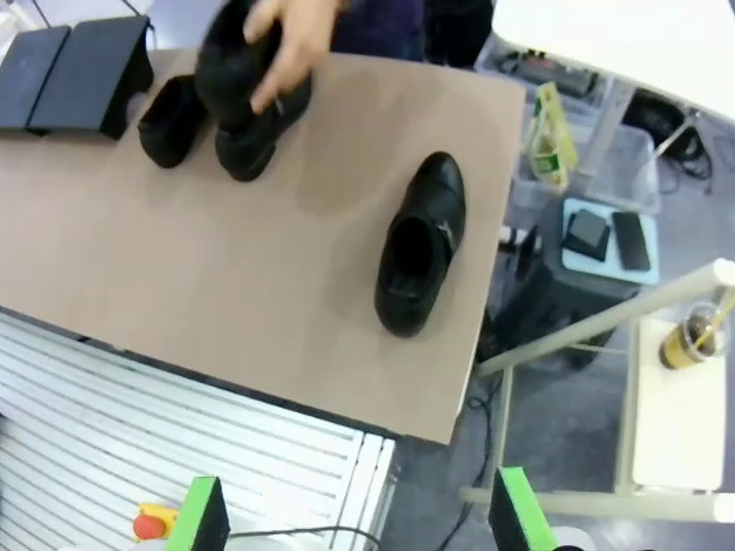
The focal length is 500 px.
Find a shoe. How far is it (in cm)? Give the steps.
Location: (425, 233)
Edge pixels: (388, 229), (452, 257)
Size in pixels = sqrt((452 - 388)**2 + (257 - 229)**2) = 70 px
True size ~ 8.4 cm
Depth = focal length * true size / size in pixels = 500 * 8.4 / 70 = 60.0 cm
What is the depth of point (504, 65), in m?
1.751
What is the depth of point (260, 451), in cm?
74.6
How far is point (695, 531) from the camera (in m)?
1.261
